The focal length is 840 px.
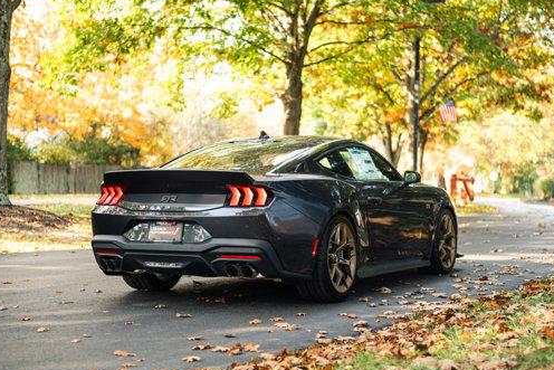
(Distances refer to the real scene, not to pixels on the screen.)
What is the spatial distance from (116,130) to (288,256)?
131 feet

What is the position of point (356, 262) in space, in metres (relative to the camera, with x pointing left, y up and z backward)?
(-0.80, -0.78, -8.46)

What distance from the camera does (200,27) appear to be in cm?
2237

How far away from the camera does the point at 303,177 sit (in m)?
7.91

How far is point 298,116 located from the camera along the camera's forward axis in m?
23.2

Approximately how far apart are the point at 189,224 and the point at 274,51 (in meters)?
19.7

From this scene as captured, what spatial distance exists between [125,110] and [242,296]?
36.5m

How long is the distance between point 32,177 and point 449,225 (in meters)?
37.2

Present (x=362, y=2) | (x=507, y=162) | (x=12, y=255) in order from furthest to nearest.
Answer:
(x=507, y=162) > (x=362, y=2) > (x=12, y=255)

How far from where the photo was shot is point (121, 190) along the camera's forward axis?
8061mm

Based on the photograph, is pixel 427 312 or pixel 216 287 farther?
pixel 216 287

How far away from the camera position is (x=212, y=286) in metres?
9.39

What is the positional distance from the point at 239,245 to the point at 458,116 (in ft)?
107

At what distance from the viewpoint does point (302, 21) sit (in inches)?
957

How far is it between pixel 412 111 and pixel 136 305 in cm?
2530

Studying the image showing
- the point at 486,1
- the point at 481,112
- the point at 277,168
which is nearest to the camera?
the point at 277,168

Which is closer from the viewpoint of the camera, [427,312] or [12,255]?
[427,312]

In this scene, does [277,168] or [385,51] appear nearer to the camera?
[277,168]

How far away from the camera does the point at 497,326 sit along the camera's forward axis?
6251 mm

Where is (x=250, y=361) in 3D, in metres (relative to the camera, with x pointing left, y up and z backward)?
(0.17, -1.17, -5.55)

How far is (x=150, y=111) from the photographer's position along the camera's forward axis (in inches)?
2050

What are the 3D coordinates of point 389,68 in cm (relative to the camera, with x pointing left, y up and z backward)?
(-415, 430, -3100)

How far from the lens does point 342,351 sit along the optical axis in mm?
5726
